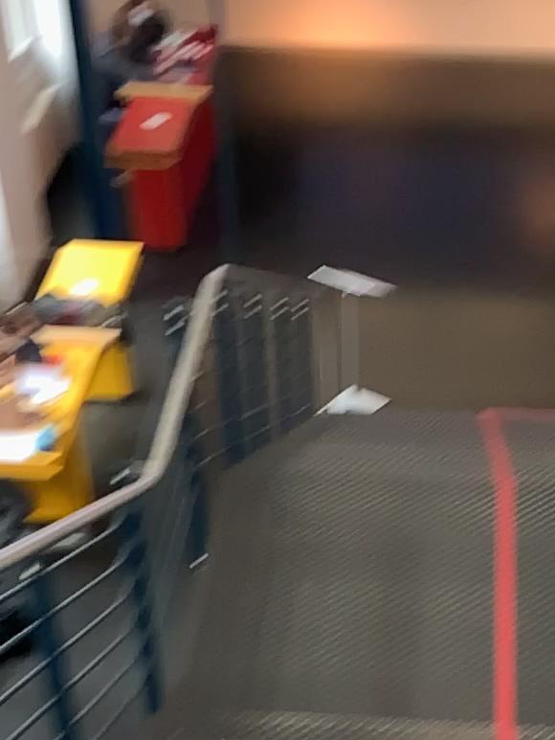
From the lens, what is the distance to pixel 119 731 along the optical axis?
4.60m

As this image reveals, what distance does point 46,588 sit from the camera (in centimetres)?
397

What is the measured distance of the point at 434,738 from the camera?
458 centimetres

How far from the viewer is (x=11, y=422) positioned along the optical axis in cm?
303

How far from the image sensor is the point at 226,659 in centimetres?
492
